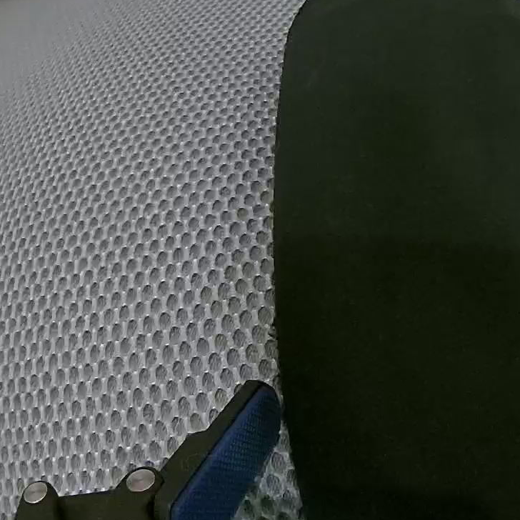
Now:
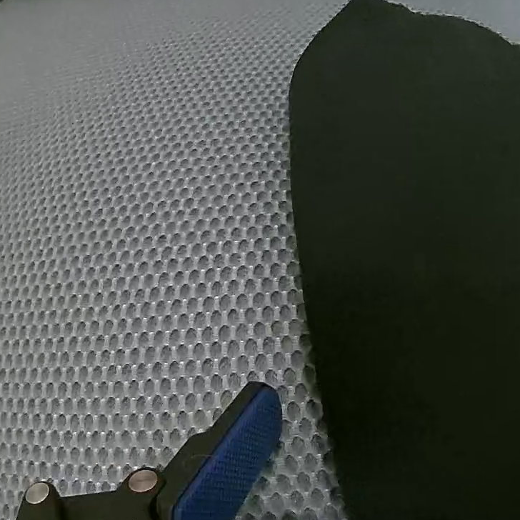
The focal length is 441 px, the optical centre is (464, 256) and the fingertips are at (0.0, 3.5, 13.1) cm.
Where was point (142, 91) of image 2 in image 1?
[105, 79]
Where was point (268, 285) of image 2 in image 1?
[249, 269]
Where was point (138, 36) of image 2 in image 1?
[96, 28]
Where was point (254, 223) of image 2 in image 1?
[229, 206]
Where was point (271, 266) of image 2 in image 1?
[250, 250]
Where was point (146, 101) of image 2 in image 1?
[110, 87]
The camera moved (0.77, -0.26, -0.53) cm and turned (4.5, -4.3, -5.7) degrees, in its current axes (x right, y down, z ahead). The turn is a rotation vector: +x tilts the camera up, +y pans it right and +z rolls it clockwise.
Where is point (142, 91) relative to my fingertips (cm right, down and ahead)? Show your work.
In image 1: (105, 79)
Lens distortion: too large to triangulate
Estimated depth ~ 16.7 cm
Right of the camera ~ -16.3 cm
Down from the camera ~ -8.3 cm
Offset = (right, down, depth) - fingertips = (-16.3, -8.3, 16.7) - (0.0, 3.5, 13.1) = (-16.3, -11.8, 3.6) cm
Would closing now pinch that exact spot? no
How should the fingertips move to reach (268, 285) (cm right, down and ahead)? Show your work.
In image 1: (249, 269)
Lens distortion: large, but it mostly cancels out here
Without the rotation = (249, 269) rotated by (-4.5, 4.3, 5.7) degrees = (286, 284)
Parallax in x = 286 - 268 = 18 px
Pixels from centre = 286 - 464 = -178 px
Depth = (focal length * move right - pixels from centre * move ahead) / parallax = (441 * 0.77 - (-178) * (-0.53)) / 18 = (339.57 - 94.34) / 18 = 245.23 / 18 = 13.6 cm
Right of the camera ~ -6.6 cm
Down from the camera ~ 1.0 cm
Offset = (right, down, depth) - fingertips = (-6.6, 1.0, 13.6) - (0.0, 3.5, 13.1) = (-6.6, -2.5, 0.5) cm
Would closing now pinch that exact spot? no
